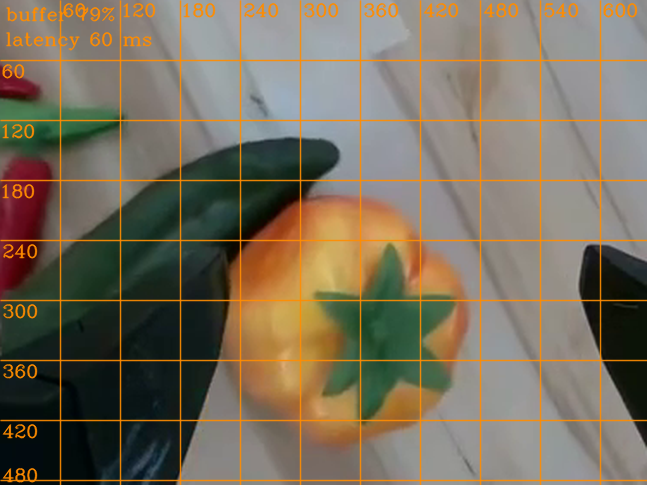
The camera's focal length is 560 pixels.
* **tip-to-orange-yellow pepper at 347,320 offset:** Left 1.3 centimetres / down 3.8 centimetres / forward 3.9 centimetres.
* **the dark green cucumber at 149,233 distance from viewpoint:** 18.5 centimetres.
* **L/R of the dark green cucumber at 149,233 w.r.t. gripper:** Left.
